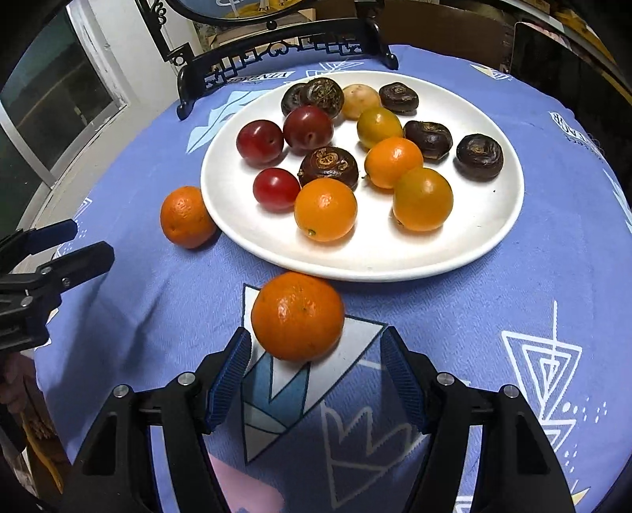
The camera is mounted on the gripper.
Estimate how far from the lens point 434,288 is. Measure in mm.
Approximately 131 mm.
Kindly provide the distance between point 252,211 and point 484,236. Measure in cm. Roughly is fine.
Roughly 15 cm in a straight line.
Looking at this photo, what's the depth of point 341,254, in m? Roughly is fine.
Approximately 0.14 m.
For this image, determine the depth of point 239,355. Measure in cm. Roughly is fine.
That's 10 cm.
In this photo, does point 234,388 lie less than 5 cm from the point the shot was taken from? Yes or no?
no
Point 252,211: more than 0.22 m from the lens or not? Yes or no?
no
